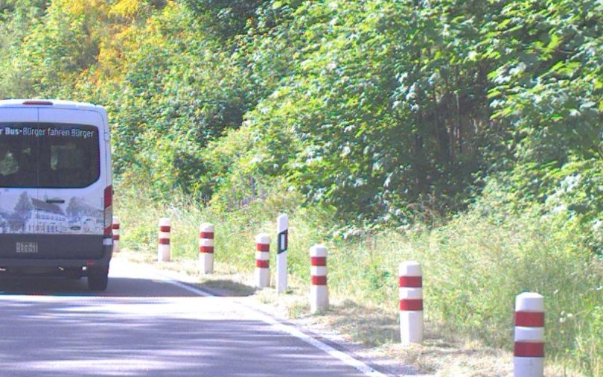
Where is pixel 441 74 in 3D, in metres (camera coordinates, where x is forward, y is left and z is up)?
(34.65, -1.89, 1.54)

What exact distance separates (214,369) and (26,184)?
1147cm

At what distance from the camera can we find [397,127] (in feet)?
117

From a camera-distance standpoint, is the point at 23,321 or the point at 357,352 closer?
the point at 357,352

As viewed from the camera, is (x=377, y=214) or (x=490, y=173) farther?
(x=377, y=214)

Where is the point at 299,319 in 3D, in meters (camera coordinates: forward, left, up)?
(27.40, 0.02, -1.39)

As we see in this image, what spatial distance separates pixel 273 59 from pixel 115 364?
41986 mm

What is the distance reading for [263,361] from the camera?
840 inches

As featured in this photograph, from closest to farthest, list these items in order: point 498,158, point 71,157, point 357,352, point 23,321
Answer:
point 357,352 → point 23,321 → point 71,157 → point 498,158

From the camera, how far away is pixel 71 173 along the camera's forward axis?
1246 inches

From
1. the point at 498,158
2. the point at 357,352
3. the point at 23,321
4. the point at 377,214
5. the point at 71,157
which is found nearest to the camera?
the point at 357,352

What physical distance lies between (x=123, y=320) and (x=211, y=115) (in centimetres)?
3432

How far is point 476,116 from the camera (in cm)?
3770

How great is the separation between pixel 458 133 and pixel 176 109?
110 feet

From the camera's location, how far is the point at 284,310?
28903 mm

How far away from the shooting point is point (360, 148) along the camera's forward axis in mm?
36427

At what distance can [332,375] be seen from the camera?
1976 centimetres

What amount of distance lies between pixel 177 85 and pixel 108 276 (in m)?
38.7

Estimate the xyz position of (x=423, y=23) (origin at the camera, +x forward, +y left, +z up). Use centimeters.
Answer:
(3221, -154, 206)

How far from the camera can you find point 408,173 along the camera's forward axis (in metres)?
35.4

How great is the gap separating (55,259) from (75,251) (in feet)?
0.92

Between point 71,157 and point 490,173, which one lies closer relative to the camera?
point 71,157

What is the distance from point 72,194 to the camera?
104ft
